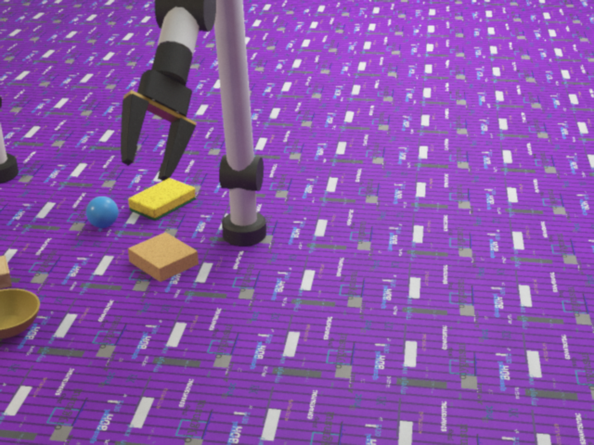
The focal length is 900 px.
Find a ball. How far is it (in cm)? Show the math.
Location: (102, 211)
Endpoints: (86, 212), (117, 212)
Size in the image = 117 - 86 = 31 px
Physical size ~ 5.3 cm
Distance from the camera = focal length * physical size / size in the image = 900 * 5.3 / 31 = 153.9 cm
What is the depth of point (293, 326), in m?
1.35
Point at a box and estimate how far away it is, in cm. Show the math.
Location: (162, 257)
Endpoints: (138, 267), (188, 246)
Size in the image = sqrt((188 - 138)**2 + (267 - 246)**2) = 54 px
Physical size ~ 9.0 cm
Distance from the camera = focal length * physical size / size in the image = 900 * 9.0 / 54 = 150.0 cm
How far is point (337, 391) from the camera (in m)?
1.22
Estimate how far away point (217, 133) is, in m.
1.98
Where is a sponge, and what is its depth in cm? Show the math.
Location: (161, 199)
Endpoints: (135, 213), (189, 185)
Size in the image = sqrt((189 - 135)**2 + (213 - 185)**2) = 61 px
Physical size ~ 11.7 cm
Distance from the camera = focal length * physical size / size in the image = 900 * 11.7 / 61 = 172.6 cm
